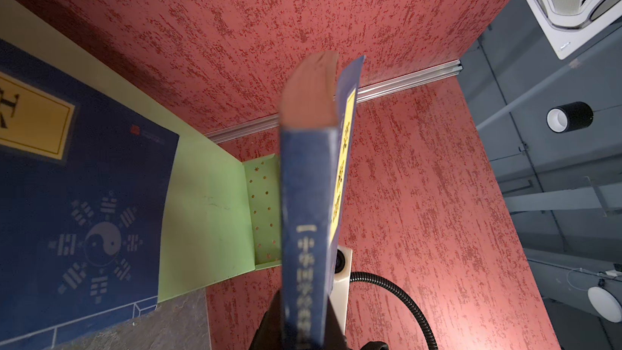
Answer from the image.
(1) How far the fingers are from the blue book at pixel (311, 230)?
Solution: The gap is 55 millimeters.
